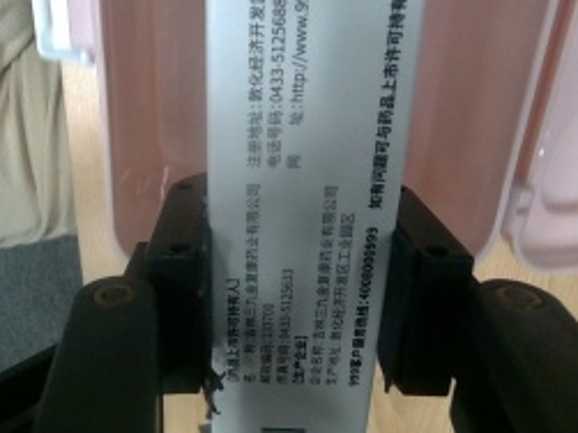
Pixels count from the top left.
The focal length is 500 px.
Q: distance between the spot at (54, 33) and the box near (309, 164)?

about 13.9 cm

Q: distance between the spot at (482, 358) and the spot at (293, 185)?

about 3.6 cm

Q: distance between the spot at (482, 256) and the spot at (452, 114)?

about 6.4 cm

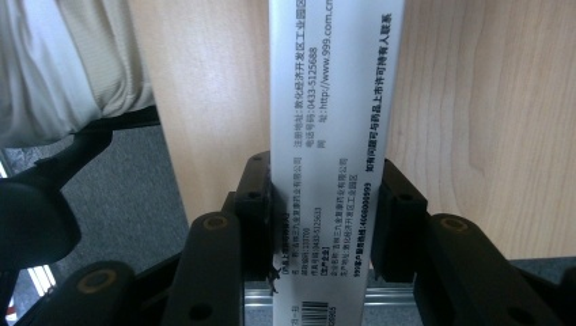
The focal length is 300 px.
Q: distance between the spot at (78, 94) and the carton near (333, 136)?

about 28.1 cm

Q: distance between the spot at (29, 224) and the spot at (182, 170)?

about 15.4 cm

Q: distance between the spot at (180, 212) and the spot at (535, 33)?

about 94.5 cm

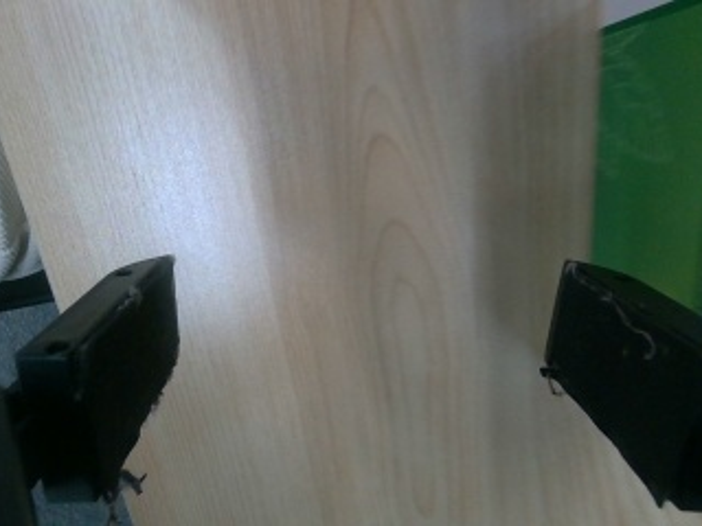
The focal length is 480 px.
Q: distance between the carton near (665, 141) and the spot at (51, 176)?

about 18.8 cm

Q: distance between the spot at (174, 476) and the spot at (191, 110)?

about 14.4 cm

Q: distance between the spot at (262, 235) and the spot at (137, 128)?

about 5.5 cm

